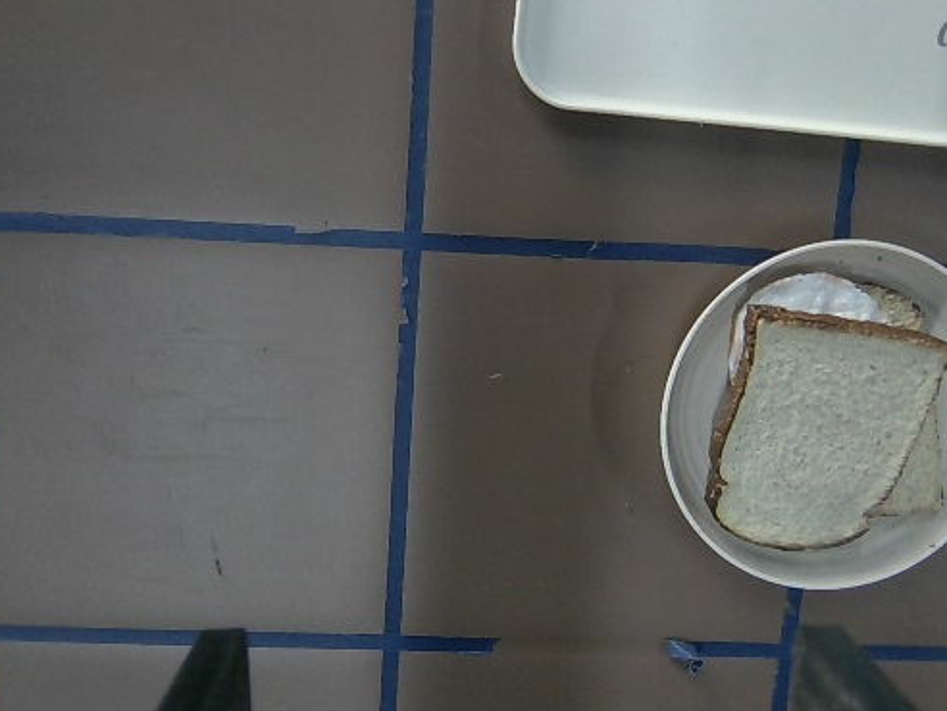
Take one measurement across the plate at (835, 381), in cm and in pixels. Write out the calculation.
Real size ≈ 20.2 cm
Opposite edges: (835, 241), (835, 588)
Size in pixels = 588 - 241 = 347 px
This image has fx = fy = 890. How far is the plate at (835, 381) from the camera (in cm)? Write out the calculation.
Depth = focal length × real size / size in pixels = 890 × 20.2 / 347 = 51.8 cm
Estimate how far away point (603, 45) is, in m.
0.48
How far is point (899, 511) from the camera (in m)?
0.52
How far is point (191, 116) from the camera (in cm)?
47.6
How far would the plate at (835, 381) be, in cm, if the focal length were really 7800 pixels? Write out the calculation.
Depth = focal length × real size / size in pixels = 7800 × 20.2 / 347 = 454.1 cm
